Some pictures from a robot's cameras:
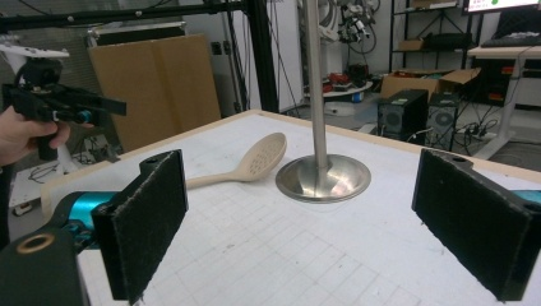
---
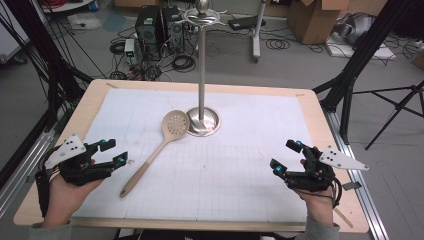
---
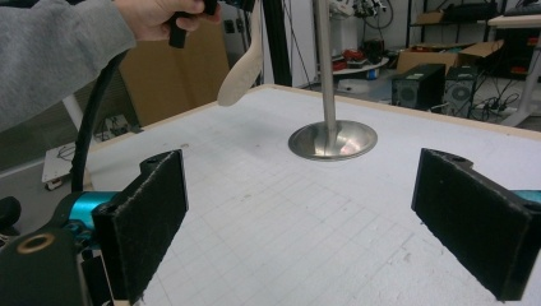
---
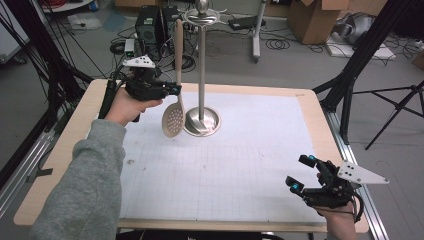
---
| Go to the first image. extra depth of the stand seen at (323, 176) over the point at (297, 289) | 16.2 cm |
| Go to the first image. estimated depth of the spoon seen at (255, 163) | 46.8 cm |
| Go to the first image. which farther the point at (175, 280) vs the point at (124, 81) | the point at (124, 81) |
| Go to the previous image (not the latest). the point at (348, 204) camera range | 32.3 cm |
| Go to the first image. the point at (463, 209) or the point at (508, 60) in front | the point at (463, 209) |
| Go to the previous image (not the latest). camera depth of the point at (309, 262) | 26.1 cm |
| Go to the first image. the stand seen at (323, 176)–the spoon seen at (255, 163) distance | 11.6 cm |
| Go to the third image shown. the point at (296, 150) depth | 45.2 cm |
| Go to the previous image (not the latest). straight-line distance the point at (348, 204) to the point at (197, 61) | 208.0 cm |
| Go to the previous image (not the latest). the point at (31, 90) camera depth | 33.0 cm |
